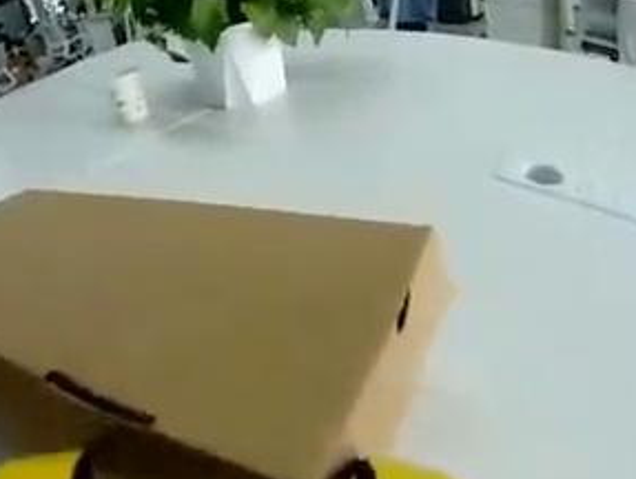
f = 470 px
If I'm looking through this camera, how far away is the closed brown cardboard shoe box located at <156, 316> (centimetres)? approximately 13.3 cm
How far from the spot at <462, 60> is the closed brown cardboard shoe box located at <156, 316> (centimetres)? approximately 79.5 cm
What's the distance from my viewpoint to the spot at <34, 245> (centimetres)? approximately 18.5 cm
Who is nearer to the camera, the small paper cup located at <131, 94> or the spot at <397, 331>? the spot at <397, 331>
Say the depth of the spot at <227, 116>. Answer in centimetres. approximately 65.7 cm
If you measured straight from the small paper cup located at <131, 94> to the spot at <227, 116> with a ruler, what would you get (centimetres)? approximately 17.4 cm
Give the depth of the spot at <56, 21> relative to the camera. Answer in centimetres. approximately 462.4 cm
